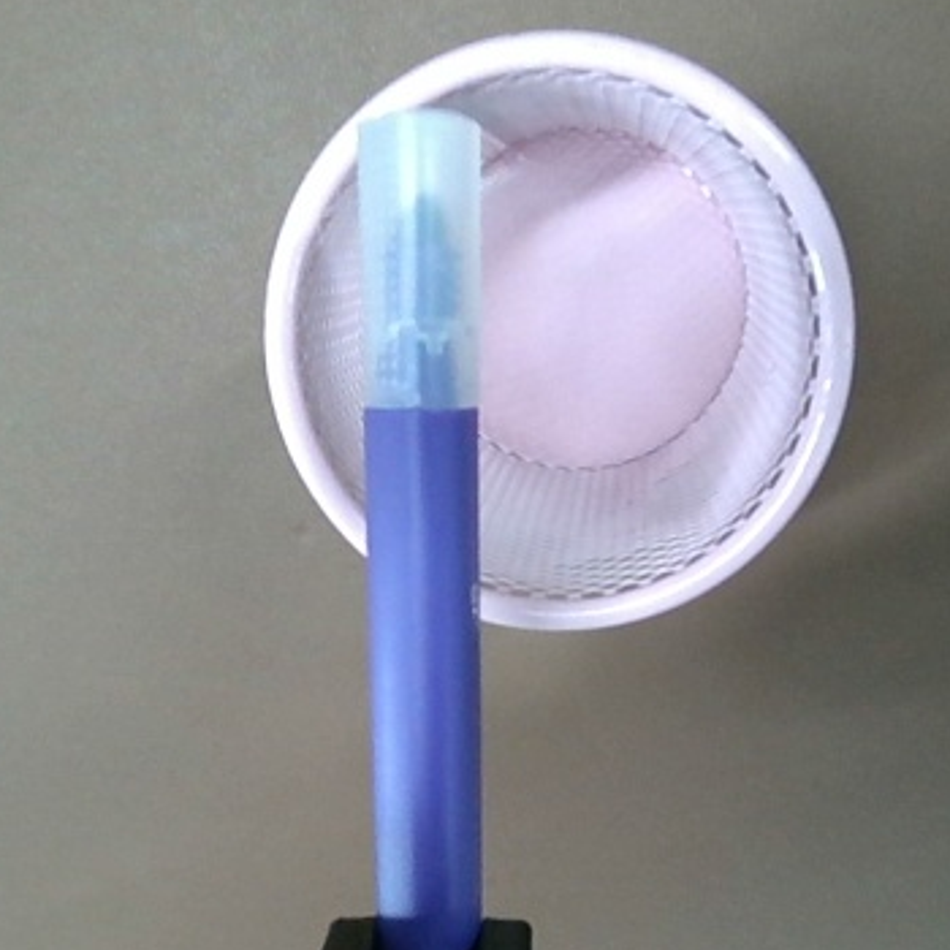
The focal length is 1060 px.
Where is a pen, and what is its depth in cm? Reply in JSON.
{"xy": [419, 156], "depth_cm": 12.5}
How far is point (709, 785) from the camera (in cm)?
29.1
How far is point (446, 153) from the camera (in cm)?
12.6
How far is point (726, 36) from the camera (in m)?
0.228
